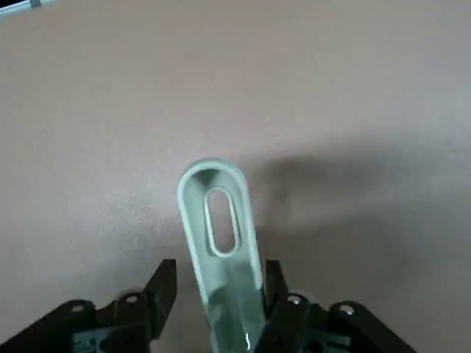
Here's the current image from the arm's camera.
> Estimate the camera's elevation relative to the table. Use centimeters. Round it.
22 cm
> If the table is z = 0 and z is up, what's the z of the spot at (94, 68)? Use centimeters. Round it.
0 cm
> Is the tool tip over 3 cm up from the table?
yes
